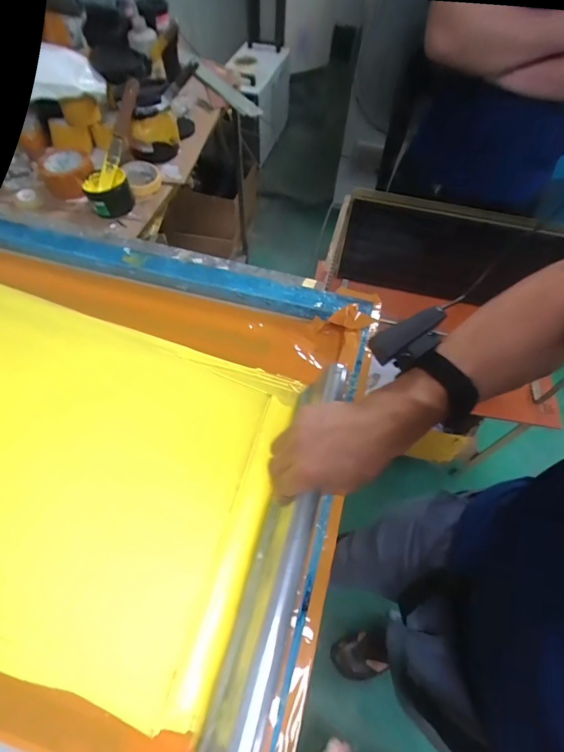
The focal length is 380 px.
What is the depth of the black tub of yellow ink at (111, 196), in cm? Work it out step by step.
Endpoints: (98, 170), (116, 218)
True size ~ 10.6 cm
Apparent size = sqrt((116 - 98)**2 + (218 - 170)**2) = 51 px
Depth = focal length * true size / apparent size = 380 * 10.6 / 51 = 79.0 cm
